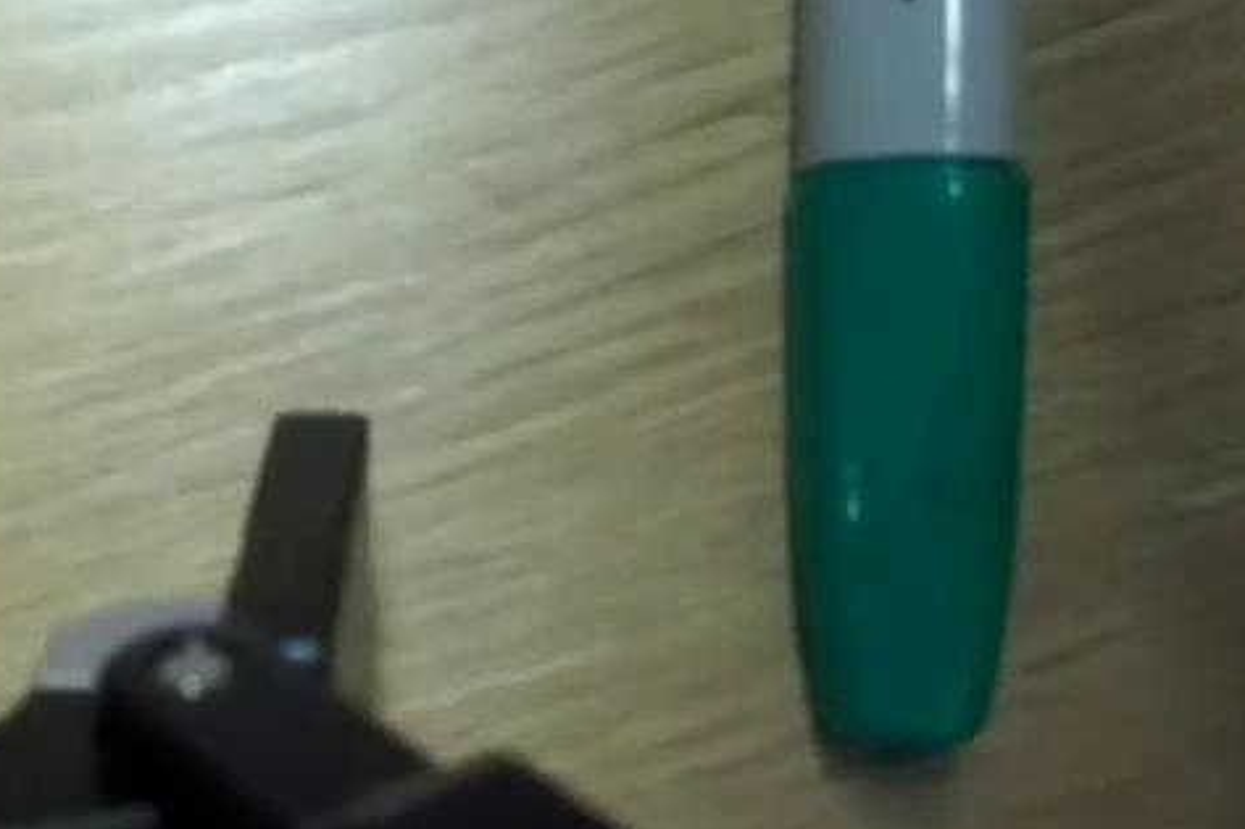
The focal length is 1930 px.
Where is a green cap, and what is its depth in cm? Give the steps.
Location: (906, 227)
Edges: (906, 159), (906, 756)
Span in the image = 756 - 159 = 597 px
True span ≈ 5.3 cm
Distance from the camera = focal length · true span / span in the image = 1930 · 5.3 / 597 = 17.1 cm
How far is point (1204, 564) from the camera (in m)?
0.189
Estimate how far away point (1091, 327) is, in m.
0.189
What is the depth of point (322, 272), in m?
0.182
